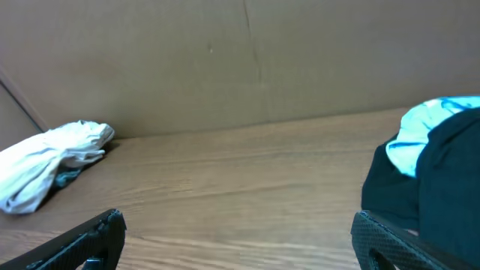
Give the lateral move that would center the gripper on the black garment at (442, 172). Round it. Reply in plain English.
Answer:
Estimate: 26 cm to the right.
If I'm looking through this camera, how far away is the black garment at (442, 172)? Round it. Reply in plain English.
Answer:
31 cm or so.
